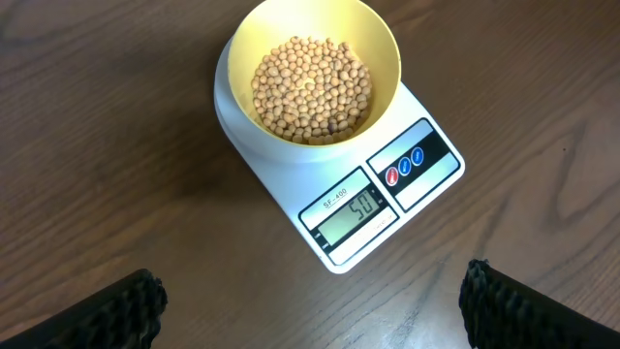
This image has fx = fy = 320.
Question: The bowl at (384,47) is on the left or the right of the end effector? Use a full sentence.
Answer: Relative to my fingers, the bowl at (384,47) is on my right.

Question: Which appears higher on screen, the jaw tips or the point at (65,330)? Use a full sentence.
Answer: In the image, the jaw tips appear higher than the point at (65,330).

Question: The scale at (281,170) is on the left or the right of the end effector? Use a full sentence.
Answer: Relative to my fingers, the scale at (281,170) is on my left.

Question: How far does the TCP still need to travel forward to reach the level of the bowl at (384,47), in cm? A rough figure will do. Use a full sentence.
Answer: The forward distance from the fingertips along the gripper's axis to the bowl at (384,47) is 18cm.

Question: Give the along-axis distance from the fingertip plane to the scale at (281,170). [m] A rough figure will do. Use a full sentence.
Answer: Only counting the approach direction, the scale at (281,170) is forward of the fingertip plane by 0.17m.

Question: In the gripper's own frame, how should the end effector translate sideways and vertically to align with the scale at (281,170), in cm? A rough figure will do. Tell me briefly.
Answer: It's 3cm left and 4cm down.

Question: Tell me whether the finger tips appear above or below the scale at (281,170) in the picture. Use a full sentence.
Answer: The finger tips appear below the scale at (281,170) in the picture.

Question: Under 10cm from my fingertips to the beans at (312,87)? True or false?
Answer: false

